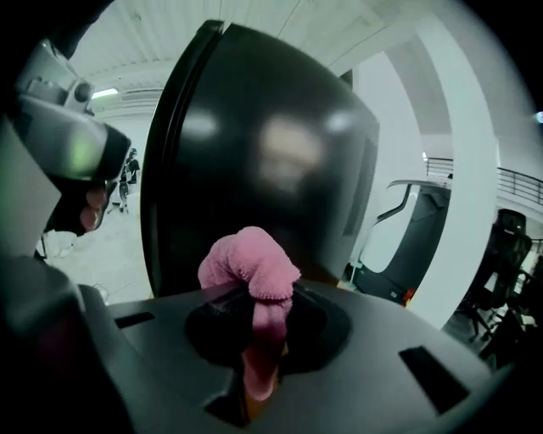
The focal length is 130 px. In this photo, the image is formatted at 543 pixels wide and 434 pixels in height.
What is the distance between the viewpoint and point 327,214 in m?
0.23

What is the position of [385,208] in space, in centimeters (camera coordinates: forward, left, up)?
(93.3, -105.8, 5.2)

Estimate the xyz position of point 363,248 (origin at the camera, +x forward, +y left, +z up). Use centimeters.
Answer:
(109.0, -93.8, -34.2)

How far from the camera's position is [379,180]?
114.7 centimetres

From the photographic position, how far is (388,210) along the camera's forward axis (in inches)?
35.22

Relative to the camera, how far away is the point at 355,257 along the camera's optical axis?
1.12 m

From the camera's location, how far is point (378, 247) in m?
0.91

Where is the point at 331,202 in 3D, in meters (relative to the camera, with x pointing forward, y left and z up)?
(0.221, -0.113, 0.023)

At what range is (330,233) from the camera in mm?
241

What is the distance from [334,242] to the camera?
0.26 m

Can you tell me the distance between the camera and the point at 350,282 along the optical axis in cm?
109.8

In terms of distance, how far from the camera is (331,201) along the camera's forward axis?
221 millimetres
